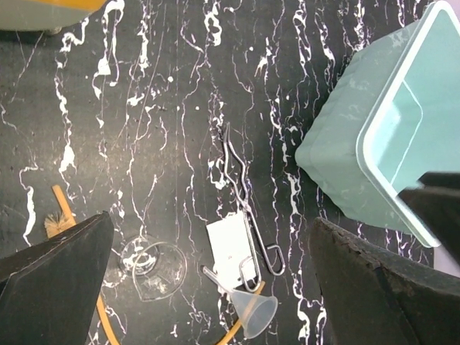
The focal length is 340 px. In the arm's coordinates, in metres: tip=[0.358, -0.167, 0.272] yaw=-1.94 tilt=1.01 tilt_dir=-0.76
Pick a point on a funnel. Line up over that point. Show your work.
Funnel: at (254, 305)
Spot straight below the gripper: (93, 201)
Gap right in the image ≈ 0.196 m
Gap up in the image ≈ -0.140 m
Image right, in the arm's axes = (cos(yaw), sin(yaw)) = (cos(-1.94), sin(-1.94)) = (-0.361, -0.933)
Image up, in the arm's axes = (-sin(yaw), cos(yaw)) = (0.933, -0.361)
Move = gap right × image right + gap up × image up = 0.196 × (-0.361, -0.933) + (-0.140) × (0.933, -0.361) = (-0.201, -0.132) m
New position = tip + move = (0.358, -0.167) + (-0.201, -0.132) = (0.157, -0.299) m
Length of the move = √((-0.201)² + (-0.132)²) = 0.240 m
Lined up already (within 0.02 m)? 0.240 ≥ 0.02, so no
